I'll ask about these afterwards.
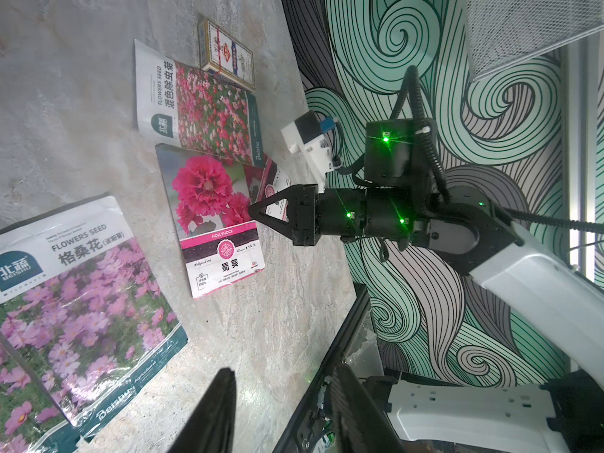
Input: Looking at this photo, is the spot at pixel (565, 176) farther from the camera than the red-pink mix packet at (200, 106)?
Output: Yep.
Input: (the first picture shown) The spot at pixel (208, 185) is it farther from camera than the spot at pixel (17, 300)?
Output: Yep.
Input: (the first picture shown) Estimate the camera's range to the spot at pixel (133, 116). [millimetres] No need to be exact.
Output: Roughly 260 mm.
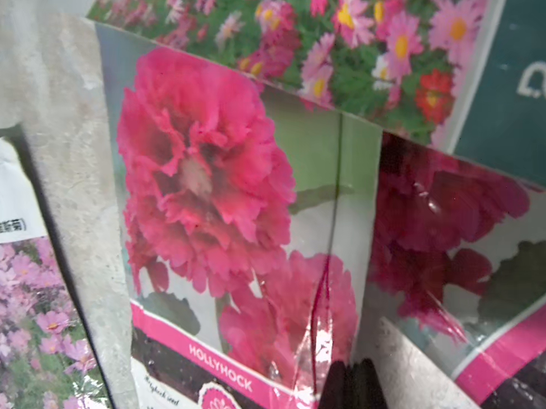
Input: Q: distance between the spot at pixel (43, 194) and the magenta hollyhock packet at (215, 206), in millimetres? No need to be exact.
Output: Roughly 102 mm.
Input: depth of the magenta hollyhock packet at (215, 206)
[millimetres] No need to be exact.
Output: Roughly 119 mm.
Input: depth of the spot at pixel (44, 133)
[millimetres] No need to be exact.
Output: Roughly 171 mm.
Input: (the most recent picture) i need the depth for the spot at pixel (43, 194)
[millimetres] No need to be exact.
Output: Roughly 183 mm.
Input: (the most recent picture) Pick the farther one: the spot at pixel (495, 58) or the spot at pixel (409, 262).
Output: The spot at pixel (409, 262).
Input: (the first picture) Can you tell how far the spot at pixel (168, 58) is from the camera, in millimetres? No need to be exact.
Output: Roughly 297 mm.
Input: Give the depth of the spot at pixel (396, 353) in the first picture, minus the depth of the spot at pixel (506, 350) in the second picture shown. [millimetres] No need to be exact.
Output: 673 mm.
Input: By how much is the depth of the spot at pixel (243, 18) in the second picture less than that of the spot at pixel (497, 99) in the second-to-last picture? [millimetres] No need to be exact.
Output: 388 mm.
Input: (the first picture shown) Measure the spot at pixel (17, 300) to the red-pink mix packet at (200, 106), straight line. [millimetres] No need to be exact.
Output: Roughly 264 mm.
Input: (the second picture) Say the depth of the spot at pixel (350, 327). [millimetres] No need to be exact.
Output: Roughly 107 mm.
